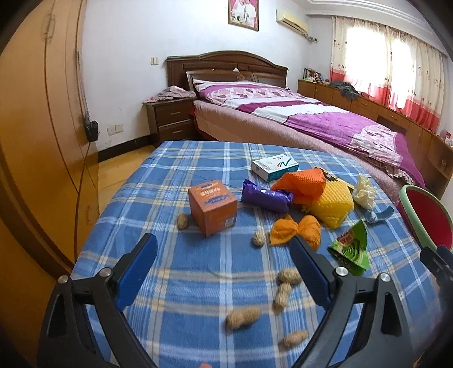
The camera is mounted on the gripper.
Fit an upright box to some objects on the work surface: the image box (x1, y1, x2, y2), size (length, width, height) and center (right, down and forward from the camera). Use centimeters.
orange cardboard box: [188, 180, 238, 237]; [4.8, 4.7, 4.5]; [-1.9, 3.3, 21.4] cm

